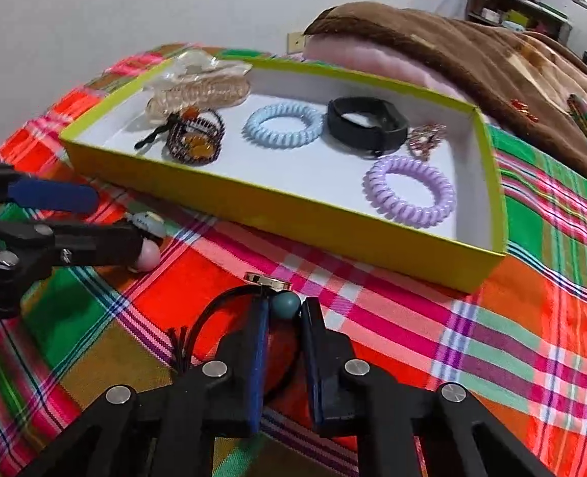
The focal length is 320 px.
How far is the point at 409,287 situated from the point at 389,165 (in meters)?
0.081

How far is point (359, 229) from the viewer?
0.430ft

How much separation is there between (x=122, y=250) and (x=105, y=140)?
149mm

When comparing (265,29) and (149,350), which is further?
(265,29)

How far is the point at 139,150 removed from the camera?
0.667 ft

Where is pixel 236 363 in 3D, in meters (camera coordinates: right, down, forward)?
(-0.016, 0.035, 0.083)

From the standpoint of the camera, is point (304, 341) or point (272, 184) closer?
point (304, 341)

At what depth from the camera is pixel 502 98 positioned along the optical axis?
0.330 m

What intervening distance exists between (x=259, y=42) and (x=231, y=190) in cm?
110.3

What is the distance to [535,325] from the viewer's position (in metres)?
0.123

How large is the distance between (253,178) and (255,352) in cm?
11.9

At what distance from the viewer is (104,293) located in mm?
133

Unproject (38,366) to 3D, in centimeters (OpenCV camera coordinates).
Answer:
(-12.2, 6.3, 10.5)

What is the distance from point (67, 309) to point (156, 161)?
0.294 ft

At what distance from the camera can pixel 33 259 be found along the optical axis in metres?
0.076

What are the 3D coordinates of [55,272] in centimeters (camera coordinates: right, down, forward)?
(-13.2, 2.0, 13.9)

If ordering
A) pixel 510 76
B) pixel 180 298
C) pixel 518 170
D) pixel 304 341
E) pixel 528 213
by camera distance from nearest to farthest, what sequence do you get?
pixel 304 341
pixel 180 298
pixel 528 213
pixel 518 170
pixel 510 76

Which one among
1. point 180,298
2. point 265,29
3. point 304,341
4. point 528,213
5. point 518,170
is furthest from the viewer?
point 265,29

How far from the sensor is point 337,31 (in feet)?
1.396

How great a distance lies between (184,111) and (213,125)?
3.2 centimetres

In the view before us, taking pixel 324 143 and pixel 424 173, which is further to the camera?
pixel 324 143

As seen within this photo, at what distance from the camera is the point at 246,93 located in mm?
241

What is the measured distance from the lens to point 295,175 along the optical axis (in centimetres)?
18.5
